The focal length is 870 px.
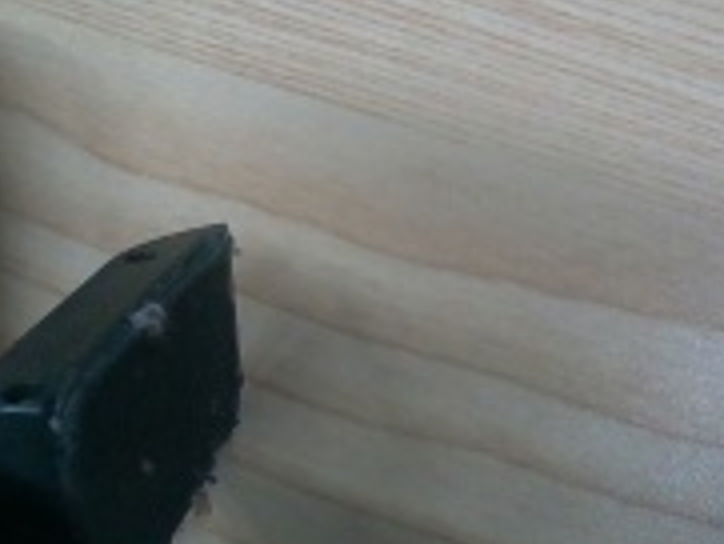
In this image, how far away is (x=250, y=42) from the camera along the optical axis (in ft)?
0.432

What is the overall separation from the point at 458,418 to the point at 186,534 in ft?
0.108

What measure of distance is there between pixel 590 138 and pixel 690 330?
0.100 feet

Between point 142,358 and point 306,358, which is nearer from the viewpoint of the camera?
point 142,358

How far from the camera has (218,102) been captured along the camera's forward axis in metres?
0.127

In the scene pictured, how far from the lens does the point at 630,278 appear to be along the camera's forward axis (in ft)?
0.351

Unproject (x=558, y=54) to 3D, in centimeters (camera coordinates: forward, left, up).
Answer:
(12.4, -2.9, 3.2)

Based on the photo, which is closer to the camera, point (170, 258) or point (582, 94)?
point (170, 258)

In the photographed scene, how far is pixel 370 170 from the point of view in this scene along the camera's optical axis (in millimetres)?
119

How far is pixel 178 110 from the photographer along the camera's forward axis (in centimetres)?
12.7

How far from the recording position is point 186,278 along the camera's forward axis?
80 millimetres

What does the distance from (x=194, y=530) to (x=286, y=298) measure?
0.096ft

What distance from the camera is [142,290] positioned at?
0.076 metres

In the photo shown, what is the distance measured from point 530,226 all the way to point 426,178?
16 millimetres

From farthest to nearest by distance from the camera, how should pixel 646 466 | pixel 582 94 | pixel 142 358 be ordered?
pixel 582 94
pixel 646 466
pixel 142 358

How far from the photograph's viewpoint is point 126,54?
13.3 centimetres

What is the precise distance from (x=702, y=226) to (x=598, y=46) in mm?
32

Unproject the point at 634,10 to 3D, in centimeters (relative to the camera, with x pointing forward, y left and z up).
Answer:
(12.6, -4.1, 4.0)

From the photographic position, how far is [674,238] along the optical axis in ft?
0.356

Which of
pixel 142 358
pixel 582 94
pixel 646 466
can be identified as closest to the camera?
pixel 142 358

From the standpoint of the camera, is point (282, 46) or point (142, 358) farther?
point (282, 46)

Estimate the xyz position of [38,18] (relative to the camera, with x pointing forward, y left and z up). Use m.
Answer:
(0.139, 0.049, 0.039)

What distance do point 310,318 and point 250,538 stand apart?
0.027 meters
